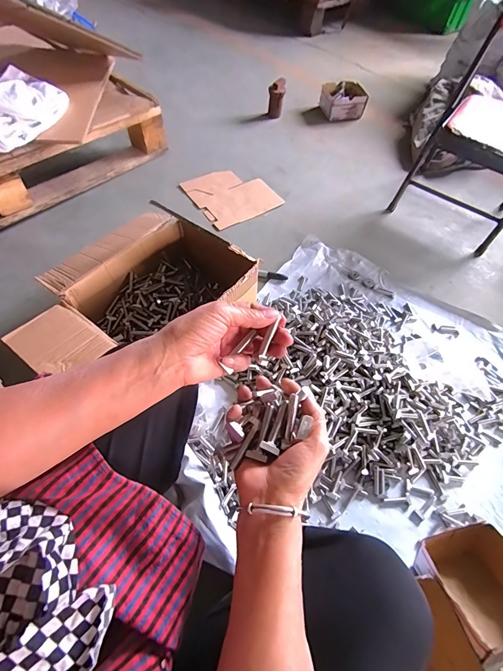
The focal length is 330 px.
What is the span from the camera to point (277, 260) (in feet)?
3.190

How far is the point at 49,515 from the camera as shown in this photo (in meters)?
0.267

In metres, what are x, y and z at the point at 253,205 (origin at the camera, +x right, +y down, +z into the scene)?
(0.006, -0.425, 1.089)

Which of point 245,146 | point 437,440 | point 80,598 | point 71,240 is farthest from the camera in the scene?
point 245,146

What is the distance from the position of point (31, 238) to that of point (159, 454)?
952 mm

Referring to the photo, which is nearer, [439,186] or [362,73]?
[439,186]

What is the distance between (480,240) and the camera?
106.2 cm

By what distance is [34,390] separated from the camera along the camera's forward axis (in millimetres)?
263

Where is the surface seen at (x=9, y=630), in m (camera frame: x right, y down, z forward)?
(-0.165, 0.201, 0.227)

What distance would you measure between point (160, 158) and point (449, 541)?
1365 mm

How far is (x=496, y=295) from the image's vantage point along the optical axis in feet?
3.149

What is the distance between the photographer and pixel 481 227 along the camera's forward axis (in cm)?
109.2

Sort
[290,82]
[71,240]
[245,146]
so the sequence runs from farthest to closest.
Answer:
1. [290,82]
2. [245,146]
3. [71,240]

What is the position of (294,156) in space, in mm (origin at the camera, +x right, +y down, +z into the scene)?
(160, -673, 1255)

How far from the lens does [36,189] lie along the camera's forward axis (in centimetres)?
101.0

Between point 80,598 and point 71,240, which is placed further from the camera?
point 71,240

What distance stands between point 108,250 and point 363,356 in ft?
2.030

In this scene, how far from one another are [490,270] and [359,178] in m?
0.537

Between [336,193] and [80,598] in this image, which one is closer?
[80,598]

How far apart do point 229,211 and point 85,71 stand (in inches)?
28.52

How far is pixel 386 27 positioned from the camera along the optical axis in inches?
79.59

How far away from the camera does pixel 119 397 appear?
280mm

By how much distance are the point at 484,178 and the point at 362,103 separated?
1.895 feet
